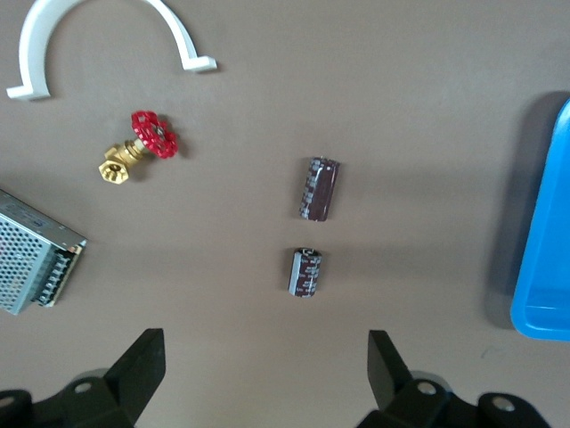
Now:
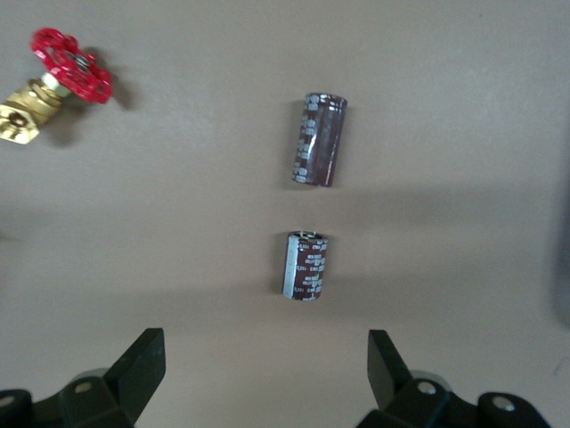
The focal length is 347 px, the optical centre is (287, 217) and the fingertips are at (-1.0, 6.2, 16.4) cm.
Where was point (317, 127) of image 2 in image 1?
[317, 182]
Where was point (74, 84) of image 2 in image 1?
[156, 148]
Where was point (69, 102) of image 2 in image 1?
[146, 151]
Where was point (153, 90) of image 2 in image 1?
[204, 145]
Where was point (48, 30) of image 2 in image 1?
[141, 113]
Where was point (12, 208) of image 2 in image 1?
[105, 224]
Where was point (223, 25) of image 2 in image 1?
[255, 102]
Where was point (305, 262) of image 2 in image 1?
[305, 271]
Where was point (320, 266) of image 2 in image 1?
[315, 274]
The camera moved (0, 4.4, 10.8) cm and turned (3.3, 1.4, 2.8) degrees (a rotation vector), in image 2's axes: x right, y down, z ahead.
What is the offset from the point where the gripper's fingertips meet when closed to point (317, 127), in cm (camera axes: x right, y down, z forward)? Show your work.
Same point in image 1: (317, 182)
Lens distortion: small
Corrected for the turn = (317, 182) rotated by (-3.3, -1.4, -2.8) degrees = (307, 201)
Parallax in y = 201 − 127 = 74 px
Pixels from centre = 201 − 217 = -16 px
Depth = (focal length × move down − pixels from centre × move ahead) ÷ parallax = (347 × 4.4 − (-16) × 10.8) ÷ 74 = (1526.8 − (-172.8)) ÷ 74 = 1699.6 ÷ 74 = 23.0 cm
Right of the camera = (x − centre x) × depth ÷ focal length = (317 − 287) × 23.0 ÷ 347 = 2.0 cm
Down from the camera = (y − centre y) × depth ÷ focal length = (127 − 217) × 23.0 ÷ 347 = -6.0 cm
Offset = (right, down, depth) − fingertips = (2.0, -6.0, 23.0) − (-1.0, 6.2, 16.4) = (3.0, -12.2, 6.6) cm
Would closing now pinch that exact spot? no
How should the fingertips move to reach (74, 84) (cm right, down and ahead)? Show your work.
Same point in image 1: (156, 148)
Lens distortion: small
Corrected for the turn = (156, 148) rotated by (-3.3, -1.4, -2.8) degrees = (145, 175)
Parallax in y = 175 − 84 = 91 px
Pixels from centre = 175 − 217 = -42 px
Depth = (focal length × move down − pixels from centre × move ahead) ÷ parallax = (347 × 4.4 − (-42) × 10.8) ÷ 91 = (1526.8 − (-453.6)) ÷ 91 = 1980.4 ÷ 91 = 21.8 cm
Right of the camera ≈ -13.6 cm
Down from the camera ≈ -8.5 cm
Offset = (right, down, depth) − fingertips = (-13.6, -8.5, 21.8) − (-1.0, 6.2, 16.4) = (-12.6, -14.7, 5.4) cm
Would closing now pinch that exact spot? no
